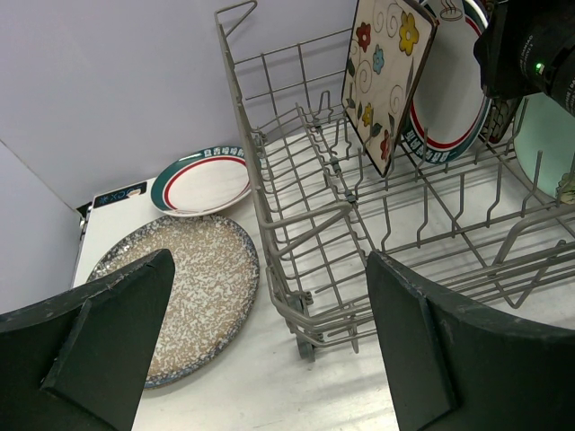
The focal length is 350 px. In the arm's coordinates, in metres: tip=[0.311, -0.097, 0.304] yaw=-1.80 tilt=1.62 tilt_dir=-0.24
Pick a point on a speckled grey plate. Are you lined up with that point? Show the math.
Speckled grey plate: at (216, 278)
Spot straight below the gripper: (331, 420)
Gap right in the image ≈ -0.146 m
Gap up in the image ≈ 0.184 m
Image right, in the arm's axes = (cos(yaw), sin(yaw)) = (cos(-1.80), sin(-1.80)) = (-0.227, -0.974)
Image up, in the arm's axes = (-sin(yaw), cos(yaw)) = (0.974, -0.227)
Move = gap right * image right + gap up * image up = -0.146 * (-0.227, -0.974) + 0.184 * (0.974, -0.227) = (0.212, 0.100) m
New position = tip + move = (0.311, -0.097) + (0.212, 0.100) = (0.523, 0.003) m
Length of the move = sqrt(0.212^2 + 0.100^2) = 0.234 m
Lined up (within 0.02 m)? 0.234 >= 0.02, so no
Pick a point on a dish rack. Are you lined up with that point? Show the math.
Dish rack: at (465, 222)
Spot straight below the gripper: (331, 420)
Gap right in the image ≈ 0.203 m
Gap up in the image ≈ 0.229 m
Image right, in the arm's axes = (cos(yaw), sin(yaw)) = (cos(-1.80), sin(-1.80)) = (-0.227, -0.974)
Image up, in the arm's axes = (-sin(yaw), cos(yaw)) = (0.974, -0.227)
Move = gap right * image right + gap up * image up = 0.203 * (-0.227, -0.974) + 0.229 * (0.974, -0.227) = (0.177, -0.250) m
New position = tip + move = (0.311, -0.097) + (0.177, -0.250) = (0.488, -0.347) m
Length of the move = sqrt(0.177^2 + (-0.250)^2) = 0.306 m
Lined up (within 0.02 m)? 0.306 >= 0.02, so no
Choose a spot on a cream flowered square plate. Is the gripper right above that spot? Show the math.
Cream flowered square plate: at (393, 30)
Spot straight below the gripper: (331, 420)
Gap right in the image ≈ 0.131 m
Gap up in the image ≈ 0.375 m
Image right, in the arm's axes = (cos(yaw), sin(yaw)) = (cos(-1.80), sin(-1.80)) = (-0.227, -0.974)
Image up, in the arm's axes = (-sin(yaw), cos(yaw)) = (0.974, -0.227)
Move = gap right * image right + gap up * image up = 0.131 * (-0.227, -0.974) + 0.375 * (0.974, -0.227) = (0.336, -0.213) m
New position = tip + move = (0.311, -0.097) + (0.336, -0.213) = (0.647, -0.310) m
Length of the move = sqrt(0.336^2 + (-0.213)^2) = 0.398 m
Lined up (within 0.02 m)? 0.398 >= 0.02, so no
